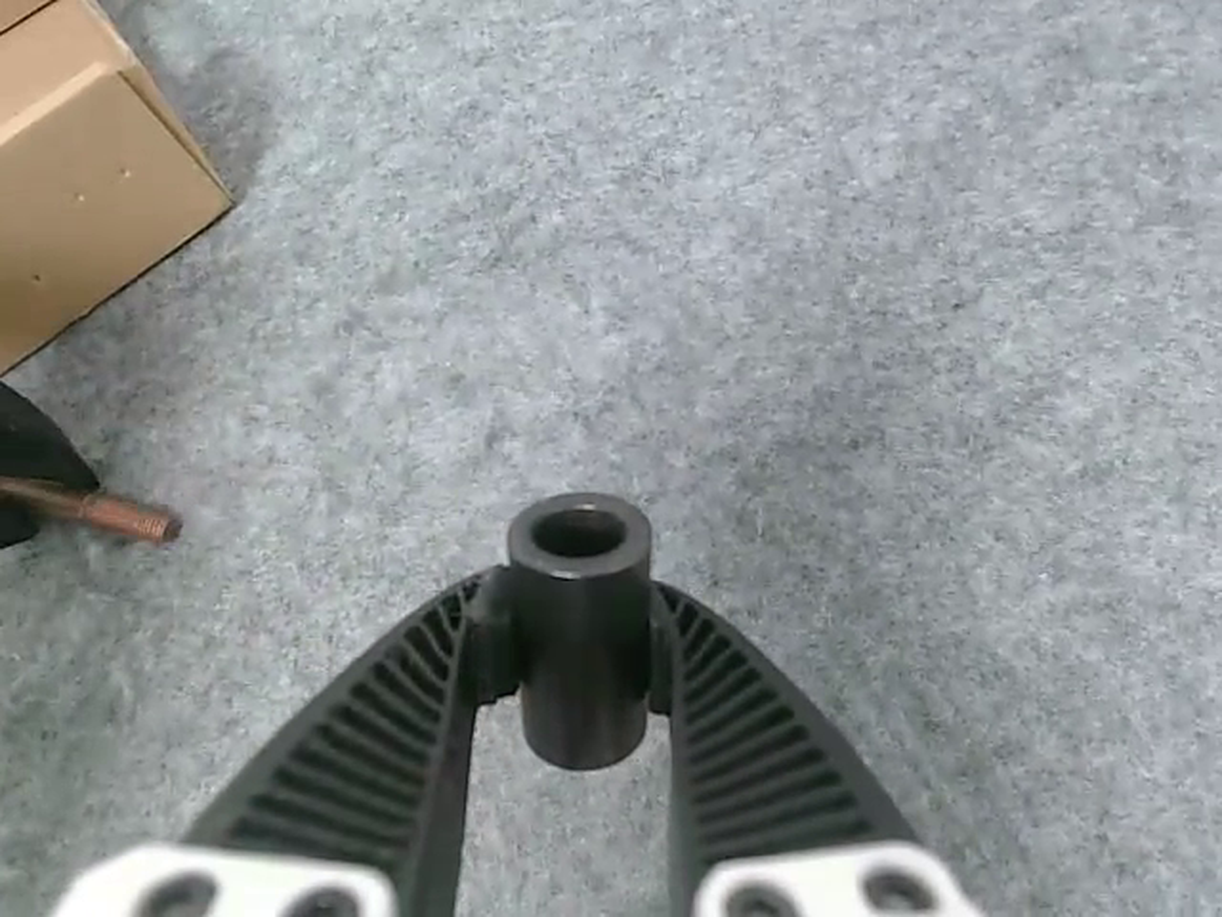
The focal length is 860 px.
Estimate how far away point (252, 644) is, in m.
0.254
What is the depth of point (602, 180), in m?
0.303
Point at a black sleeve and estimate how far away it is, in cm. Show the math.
Location: (579, 671)
Opposite edges: (549, 499), (579, 771)
Apparent span = sqrt((579 - 549)^2 + (771 - 499)^2) = 274 px
Actual span ≈ 4.1 cm
Distance from the camera = focal length * actual span / apparent span = 860 * 4.1 / 274 = 12.9 cm
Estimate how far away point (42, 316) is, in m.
0.306
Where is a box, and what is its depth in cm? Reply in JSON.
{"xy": [86, 170], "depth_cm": 28.1}
